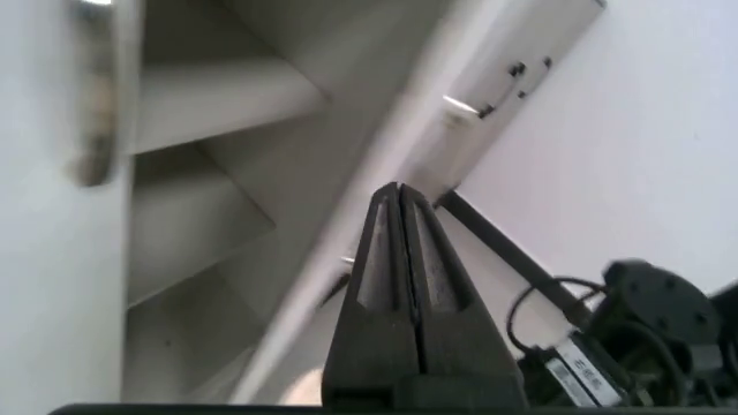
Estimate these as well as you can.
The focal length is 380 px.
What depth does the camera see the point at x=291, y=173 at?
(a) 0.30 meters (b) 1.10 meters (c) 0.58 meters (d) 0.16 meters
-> a
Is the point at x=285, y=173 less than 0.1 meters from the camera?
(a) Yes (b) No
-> b
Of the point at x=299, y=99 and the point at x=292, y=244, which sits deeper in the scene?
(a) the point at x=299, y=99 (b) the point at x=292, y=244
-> b
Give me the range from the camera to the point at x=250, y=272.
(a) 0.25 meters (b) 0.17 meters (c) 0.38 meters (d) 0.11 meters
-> c
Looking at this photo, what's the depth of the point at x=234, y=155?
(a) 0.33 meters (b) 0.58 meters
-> a
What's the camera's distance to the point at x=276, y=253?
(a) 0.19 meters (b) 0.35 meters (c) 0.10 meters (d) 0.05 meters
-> b
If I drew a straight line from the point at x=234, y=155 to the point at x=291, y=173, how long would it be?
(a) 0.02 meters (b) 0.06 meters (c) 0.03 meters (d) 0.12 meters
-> b
